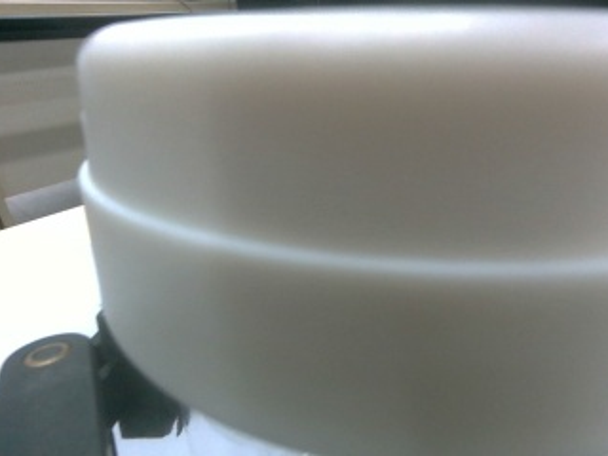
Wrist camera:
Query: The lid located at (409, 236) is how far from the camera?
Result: 2.1 inches
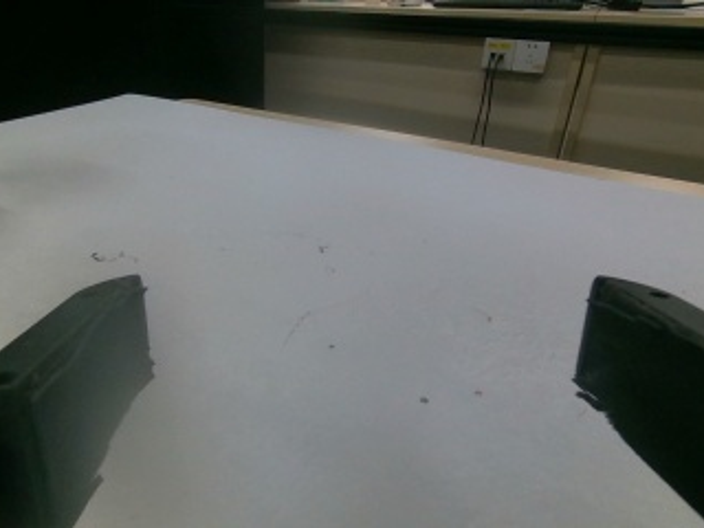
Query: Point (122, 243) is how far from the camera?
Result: 11.2 inches
